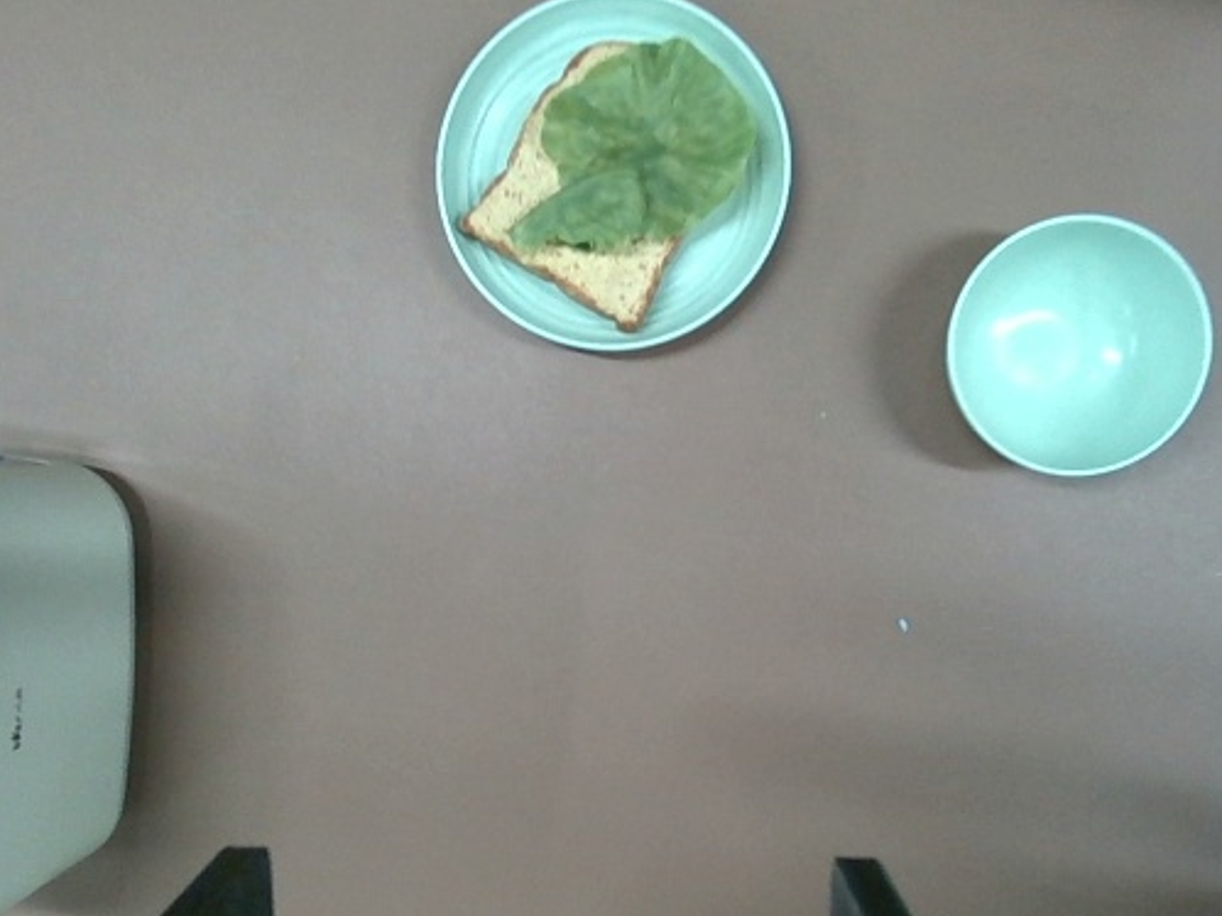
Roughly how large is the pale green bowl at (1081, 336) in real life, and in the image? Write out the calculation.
Real size ≈ 13.3 cm
Edges: (948, 345), (1210, 345)
Apparent size = 1210 - 948 = 262 px
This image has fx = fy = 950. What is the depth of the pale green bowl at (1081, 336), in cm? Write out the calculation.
Distance from the camera = focal length · real size / apparent size = 950 · 13.3 / 262 = 48.2 cm
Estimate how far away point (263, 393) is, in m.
0.577
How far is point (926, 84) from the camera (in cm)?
53.4
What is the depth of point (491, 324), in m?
0.563
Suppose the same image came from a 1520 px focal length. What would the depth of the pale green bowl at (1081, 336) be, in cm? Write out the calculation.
Distance from the camera = focal length · real size / apparent size = 1520 · 13.3 / 262 = 77.2 cm
